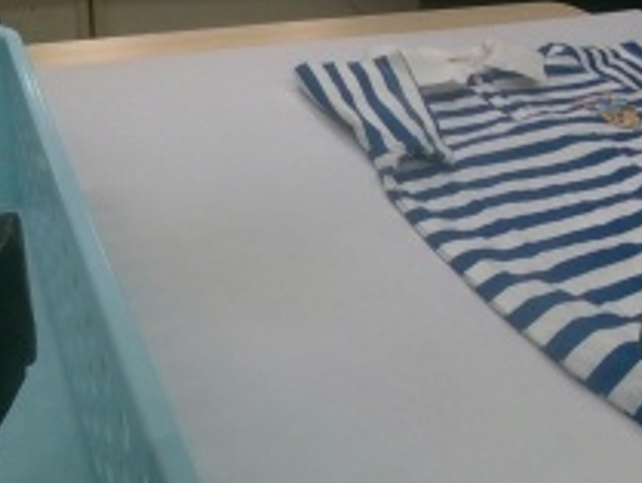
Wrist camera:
> Depth estimate for the romper at pixel (575, 179), please. Answer in a sentence.
From the viewpoint of this photo, the romper at pixel (575, 179) is 38.0 cm away.
> Along the viewing direction, how far away is the surface at (244, 272)? Answer in a sentence.
The surface at (244, 272) appears at a camera distance of 28.4 cm.
> Does the surface at (526, 16) or the surface at (191, 392) sit farther from the camera? Answer in a sentence.
Comparing how far the surface at (526, 16) and the surface at (191, 392) are from the camera, the farther is the surface at (526, 16).
